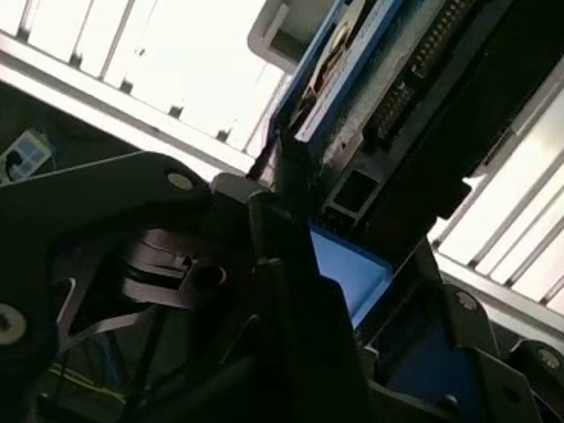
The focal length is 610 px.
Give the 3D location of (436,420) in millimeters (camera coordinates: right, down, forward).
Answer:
(24, 32, 91)

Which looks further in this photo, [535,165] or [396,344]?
[535,165]

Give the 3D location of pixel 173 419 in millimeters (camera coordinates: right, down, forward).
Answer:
(-13, 26, 74)

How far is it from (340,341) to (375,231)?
46 millimetres

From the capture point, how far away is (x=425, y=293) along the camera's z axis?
13.1 cm

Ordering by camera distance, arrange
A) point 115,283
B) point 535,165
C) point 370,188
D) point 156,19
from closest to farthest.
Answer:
point 115,283 < point 370,188 < point 156,19 < point 535,165

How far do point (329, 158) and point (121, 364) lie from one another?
57.27 inches

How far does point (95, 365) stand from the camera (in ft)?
5.344

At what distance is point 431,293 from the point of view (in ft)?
0.423

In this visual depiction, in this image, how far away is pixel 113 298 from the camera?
0.108 meters

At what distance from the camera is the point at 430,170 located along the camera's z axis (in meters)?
0.124

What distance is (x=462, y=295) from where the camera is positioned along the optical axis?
0.128 m

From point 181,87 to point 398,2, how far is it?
337 millimetres

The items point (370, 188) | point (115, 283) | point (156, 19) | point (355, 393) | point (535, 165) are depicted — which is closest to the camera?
point (355, 393)

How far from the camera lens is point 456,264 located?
0.519m

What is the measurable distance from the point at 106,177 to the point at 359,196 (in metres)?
0.053

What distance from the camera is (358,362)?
86mm

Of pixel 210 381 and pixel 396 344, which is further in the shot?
pixel 396 344

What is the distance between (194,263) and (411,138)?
5.1 cm

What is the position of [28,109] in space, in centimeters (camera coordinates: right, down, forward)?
(-55.0, -22.1, 134.0)

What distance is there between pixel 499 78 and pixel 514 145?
371 millimetres

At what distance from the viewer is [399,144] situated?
4.94 inches

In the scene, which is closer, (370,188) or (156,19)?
(370,188)
